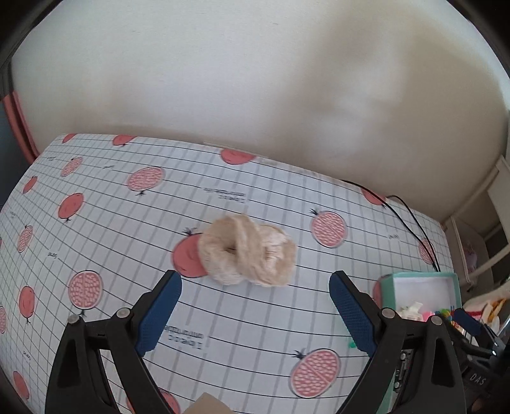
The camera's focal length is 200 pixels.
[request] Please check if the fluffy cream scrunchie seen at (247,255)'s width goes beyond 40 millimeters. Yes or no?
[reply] yes
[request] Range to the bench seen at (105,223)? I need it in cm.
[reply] 24.0 centimeters
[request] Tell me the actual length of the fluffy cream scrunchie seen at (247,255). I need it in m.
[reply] 0.118 meters
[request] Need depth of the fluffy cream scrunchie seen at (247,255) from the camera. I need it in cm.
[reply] 21.8 centimeters
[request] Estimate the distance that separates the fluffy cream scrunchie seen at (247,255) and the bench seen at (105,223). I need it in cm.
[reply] 22.6 centimeters
